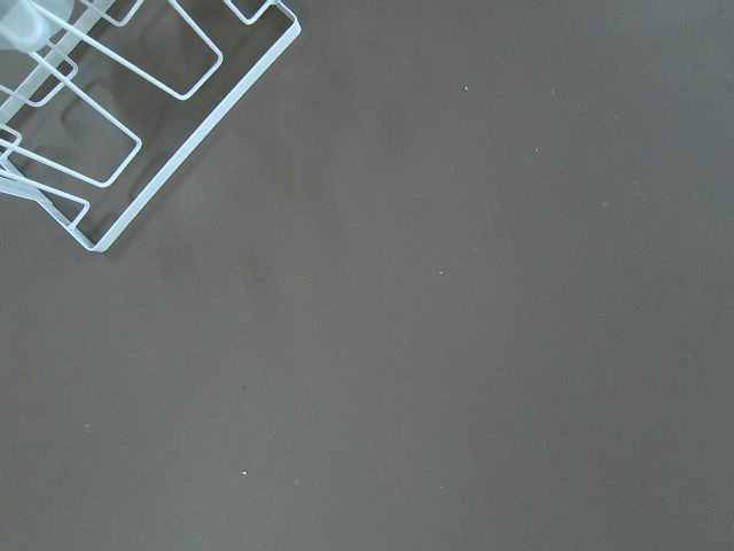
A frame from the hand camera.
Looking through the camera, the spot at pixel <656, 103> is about 37.0 cm away.
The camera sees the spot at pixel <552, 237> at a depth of 37.4 cm.
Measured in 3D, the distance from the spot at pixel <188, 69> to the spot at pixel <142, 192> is 9.9 cm.
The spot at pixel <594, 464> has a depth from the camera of 36.7 cm.
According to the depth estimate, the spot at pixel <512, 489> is 37.1 cm from the camera.
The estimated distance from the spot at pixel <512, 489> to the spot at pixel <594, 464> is 5.9 cm.
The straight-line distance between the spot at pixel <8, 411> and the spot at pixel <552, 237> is 42.7 cm.
